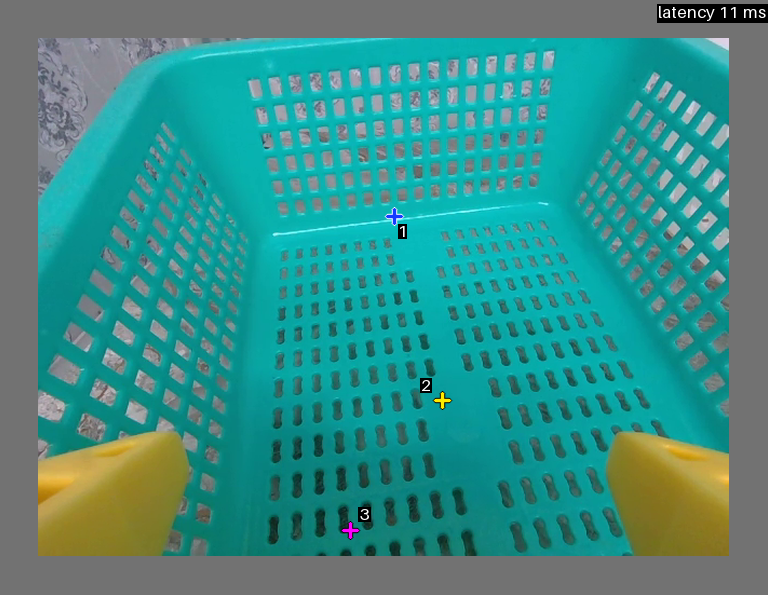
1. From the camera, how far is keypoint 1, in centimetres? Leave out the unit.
31.7
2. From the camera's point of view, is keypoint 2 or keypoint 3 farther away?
keypoint 2
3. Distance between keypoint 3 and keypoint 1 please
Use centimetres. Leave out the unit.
21.4
